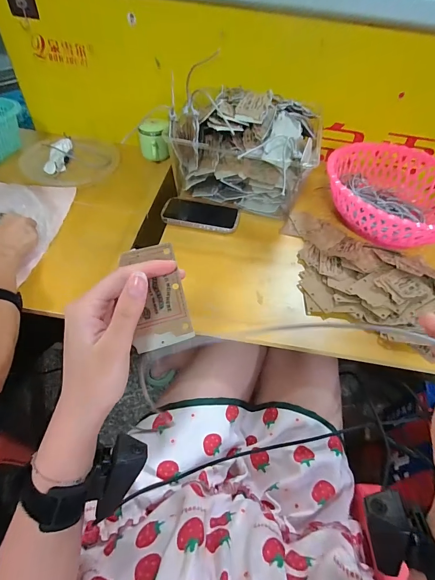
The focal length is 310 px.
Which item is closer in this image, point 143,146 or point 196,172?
point 196,172

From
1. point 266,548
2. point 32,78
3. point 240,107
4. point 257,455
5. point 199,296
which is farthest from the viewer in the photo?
point 32,78

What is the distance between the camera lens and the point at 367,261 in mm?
583

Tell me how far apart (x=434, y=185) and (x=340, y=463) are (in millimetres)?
648

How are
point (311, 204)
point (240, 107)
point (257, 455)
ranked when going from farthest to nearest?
1. point (311, 204)
2. point (240, 107)
3. point (257, 455)

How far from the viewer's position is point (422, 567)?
0.245 metres

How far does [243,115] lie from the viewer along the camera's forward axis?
22.48 inches

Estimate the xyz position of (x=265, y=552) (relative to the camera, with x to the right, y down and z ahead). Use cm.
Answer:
(4.3, 23.6, 28.0)

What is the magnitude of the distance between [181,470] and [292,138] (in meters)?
0.561

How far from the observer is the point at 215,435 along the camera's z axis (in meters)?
0.463

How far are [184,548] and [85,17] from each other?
100.0cm

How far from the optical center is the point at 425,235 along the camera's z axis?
54.6 centimetres

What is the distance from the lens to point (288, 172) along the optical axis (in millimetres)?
613

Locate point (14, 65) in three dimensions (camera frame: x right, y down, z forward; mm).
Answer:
(-528, -585, 815)

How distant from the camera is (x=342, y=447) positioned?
0.470m

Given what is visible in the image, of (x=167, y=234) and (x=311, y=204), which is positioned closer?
(x=167, y=234)

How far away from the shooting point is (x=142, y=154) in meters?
0.872

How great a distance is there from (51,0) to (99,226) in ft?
1.697

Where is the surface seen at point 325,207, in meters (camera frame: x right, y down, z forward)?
(0.251, -0.191, 0.726)

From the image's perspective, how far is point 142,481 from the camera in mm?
409

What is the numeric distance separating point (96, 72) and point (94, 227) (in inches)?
16.76

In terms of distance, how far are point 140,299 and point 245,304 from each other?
1.076ft

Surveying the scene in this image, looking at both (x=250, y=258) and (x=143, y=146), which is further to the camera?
(x=143, y=146)
